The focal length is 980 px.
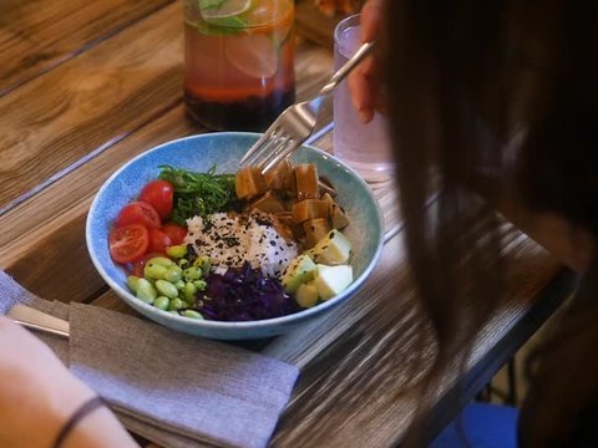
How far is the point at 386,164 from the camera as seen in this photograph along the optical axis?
104 cm

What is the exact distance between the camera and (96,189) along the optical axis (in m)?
1.01

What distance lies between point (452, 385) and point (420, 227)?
6.2 inches

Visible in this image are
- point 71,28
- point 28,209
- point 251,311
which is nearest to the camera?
point 251,311

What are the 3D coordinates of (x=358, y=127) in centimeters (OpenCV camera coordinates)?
(6, -10, 102)

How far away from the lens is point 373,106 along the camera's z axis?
0.96 metres

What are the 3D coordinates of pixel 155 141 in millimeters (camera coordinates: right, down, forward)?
(-157, -91, 1072)

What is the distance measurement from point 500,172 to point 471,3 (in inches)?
6.4

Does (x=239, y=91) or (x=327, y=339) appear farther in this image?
(x=239, y=91)

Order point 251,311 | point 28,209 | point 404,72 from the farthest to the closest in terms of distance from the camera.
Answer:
point 28,209
point 251,311
point 404,72

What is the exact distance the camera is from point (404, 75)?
2.22 ft

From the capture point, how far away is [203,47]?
3.40ft

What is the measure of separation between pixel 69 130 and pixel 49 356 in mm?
377

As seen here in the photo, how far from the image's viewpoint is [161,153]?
981 millimetres

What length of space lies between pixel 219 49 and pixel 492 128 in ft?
1.37

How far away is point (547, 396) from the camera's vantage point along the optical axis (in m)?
0.73

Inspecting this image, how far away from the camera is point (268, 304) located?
833 millimetres

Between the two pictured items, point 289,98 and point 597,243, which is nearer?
point 597,243

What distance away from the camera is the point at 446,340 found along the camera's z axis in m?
0.79

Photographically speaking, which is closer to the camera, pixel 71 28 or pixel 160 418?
pixel 160 418

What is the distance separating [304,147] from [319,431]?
1.07ft

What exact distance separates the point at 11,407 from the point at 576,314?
0.42 m

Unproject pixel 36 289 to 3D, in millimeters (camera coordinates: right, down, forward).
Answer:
(-242, 60, 906)
